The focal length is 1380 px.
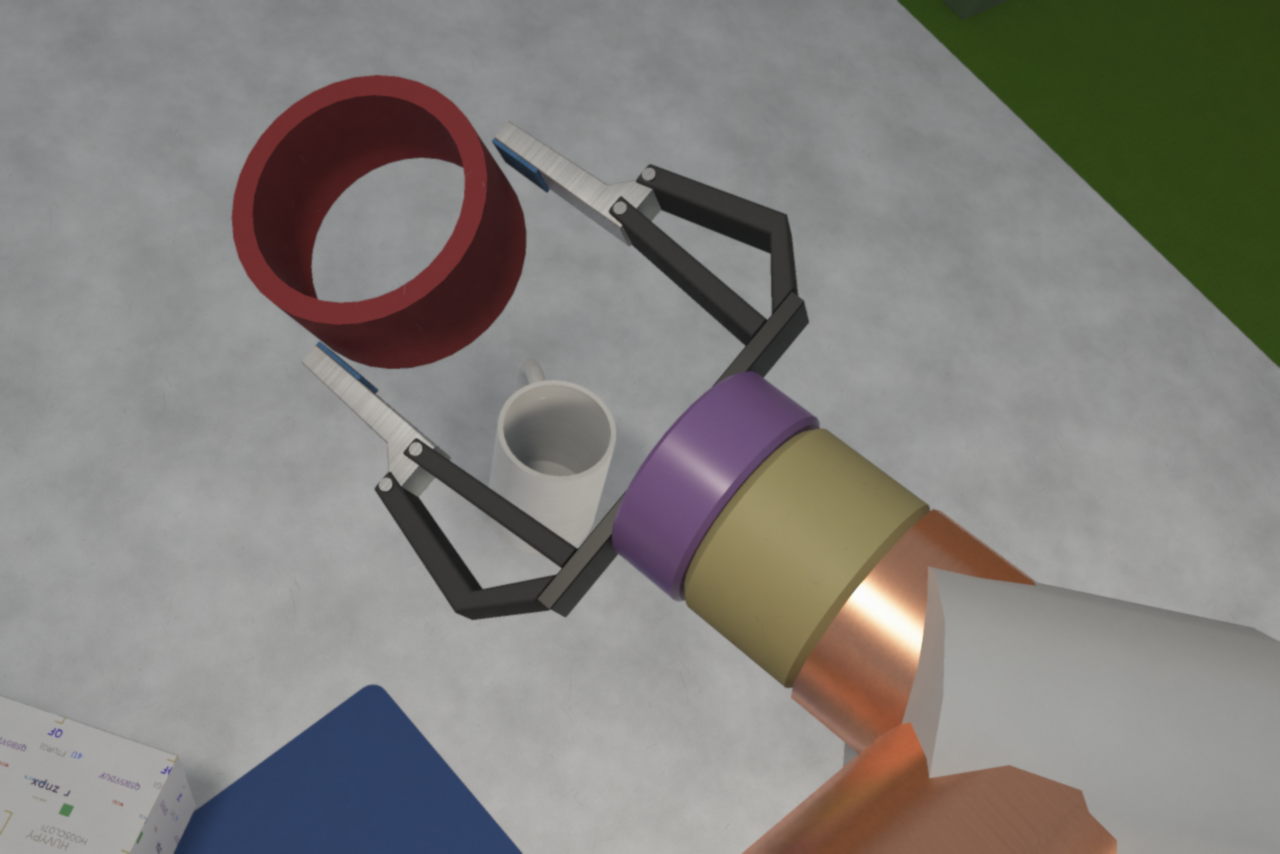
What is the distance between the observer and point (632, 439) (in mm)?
869

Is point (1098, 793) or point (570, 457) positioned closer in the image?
point (1098, 793)

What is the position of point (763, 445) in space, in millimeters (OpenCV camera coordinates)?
(36, 5, 404)

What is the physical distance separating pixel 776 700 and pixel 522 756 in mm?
150

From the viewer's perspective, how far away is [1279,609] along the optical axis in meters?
0.88

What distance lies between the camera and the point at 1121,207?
2.17 meters

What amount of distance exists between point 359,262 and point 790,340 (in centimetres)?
52.0

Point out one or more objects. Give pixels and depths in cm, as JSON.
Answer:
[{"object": "mug", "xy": [551, 446], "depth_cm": 83.1}]

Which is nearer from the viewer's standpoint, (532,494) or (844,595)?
(844,595)

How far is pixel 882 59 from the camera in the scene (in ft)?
3.61

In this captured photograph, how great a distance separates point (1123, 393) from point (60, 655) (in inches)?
27.43

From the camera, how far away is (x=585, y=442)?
2.662 ft

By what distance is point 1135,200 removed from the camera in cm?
218.1

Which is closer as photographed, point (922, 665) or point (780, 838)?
point (780, 838)

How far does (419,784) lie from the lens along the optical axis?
0.73 meters

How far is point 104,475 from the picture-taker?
79.7 centimetres

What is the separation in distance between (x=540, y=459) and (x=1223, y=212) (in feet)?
5.64

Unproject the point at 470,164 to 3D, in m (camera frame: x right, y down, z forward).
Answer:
(-0.057, -0.088, 0.459)
